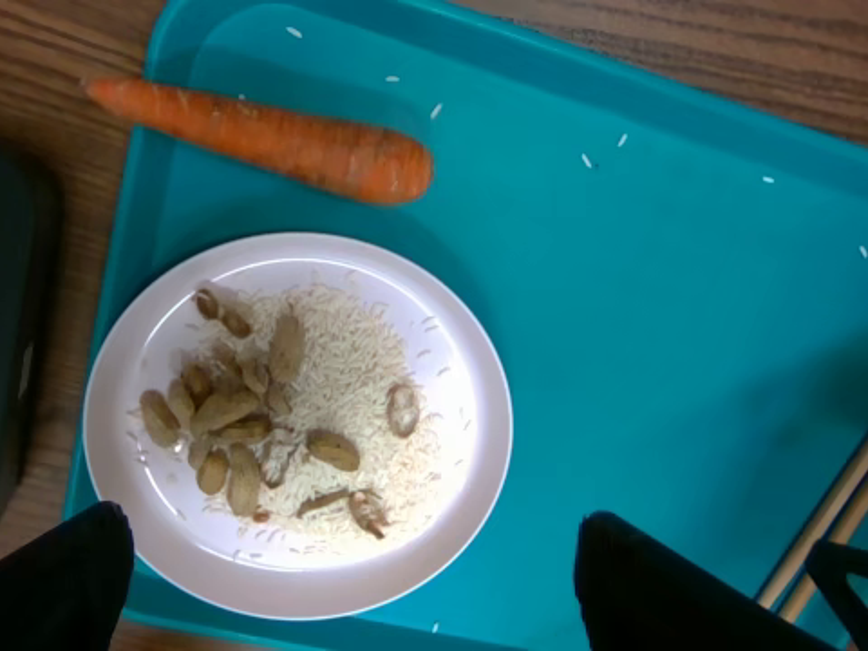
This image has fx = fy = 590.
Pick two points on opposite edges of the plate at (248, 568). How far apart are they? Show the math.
Physical span ~ 18.6 cm
Opposite edges: (84, 426), (510, 426)
Span in the image = 510 - 84 = 426 px
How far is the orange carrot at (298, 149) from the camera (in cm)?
21.6
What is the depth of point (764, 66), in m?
0.246
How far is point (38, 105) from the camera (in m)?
0.233
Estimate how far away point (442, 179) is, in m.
0.248
